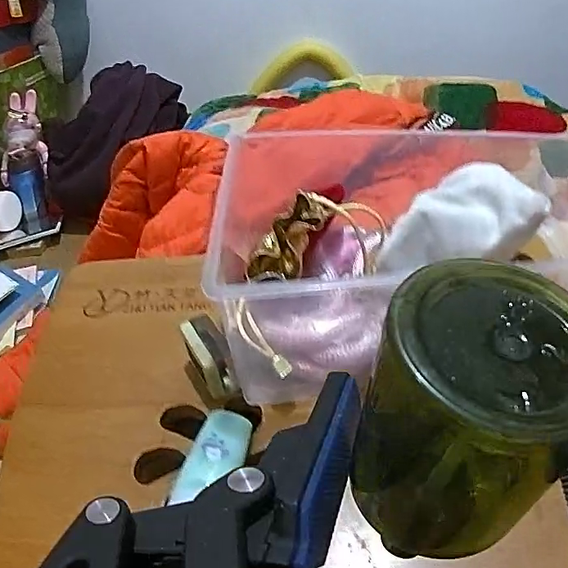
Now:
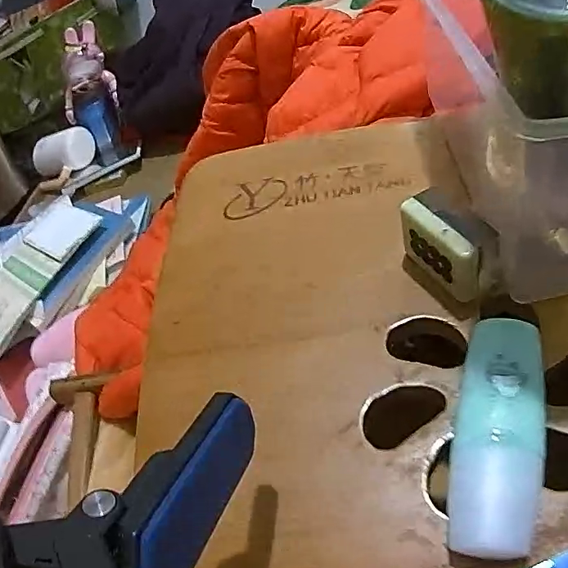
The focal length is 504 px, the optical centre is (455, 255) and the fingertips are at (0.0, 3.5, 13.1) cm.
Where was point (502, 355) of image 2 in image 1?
[216, 435]
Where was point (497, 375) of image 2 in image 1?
[209, 447]
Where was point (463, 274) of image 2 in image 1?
[209, 379]
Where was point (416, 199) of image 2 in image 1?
[190, 322]
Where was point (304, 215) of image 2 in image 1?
[135, 321]
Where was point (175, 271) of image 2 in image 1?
[44, 349]
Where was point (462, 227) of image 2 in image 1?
[213, 345]
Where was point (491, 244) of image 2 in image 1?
[229, 360]
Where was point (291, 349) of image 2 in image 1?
[106, 415]
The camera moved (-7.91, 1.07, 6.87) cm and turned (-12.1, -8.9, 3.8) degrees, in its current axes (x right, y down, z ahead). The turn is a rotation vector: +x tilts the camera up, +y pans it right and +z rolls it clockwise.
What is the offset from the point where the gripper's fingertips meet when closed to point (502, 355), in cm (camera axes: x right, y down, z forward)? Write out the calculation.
Match in image 1: (216, 435)
Lens distortion: too large to triangulate
Depth by eye: about 14.1 cm
Right of the camera = (x - centre x) * depth / focal length = (502 - 455) * 14.1 / 504 = 1.3 cm
Down from the camera = (y - centre y) * depth / focal length = (355 - 255) * 14.1 / 504 = 2.8 cm
Offset = (right, down, depth) - fingertips = (1.3, 2.8, 14.1) - (0.0, 3.5, 13.1) = (1.3, -0.7, 1.0) cm
Is that point where the fingertips would close? maybe
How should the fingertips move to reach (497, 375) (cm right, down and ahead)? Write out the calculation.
Match in image 1: (209, 447)
Lens distortion: too large to triangulate
Depth by eye: about 13.7 cm
Right of the camera = (x - centre x) * depth / focal length = (497 - 455) * 13.7 / 504 = 1.1 cm
Down from the camera = (y - centre y) * depth / focal length = (375 - 255) * 13.7 / 504 = 3.3 cm
Offset = (right, down, depth) - fingertips = (1.1, 3.3, 13.7) - (0.0, 3.5, 13.1) = (1.1, -0.2, 0.6) cm
Is that point where the fingertips would close? maybe
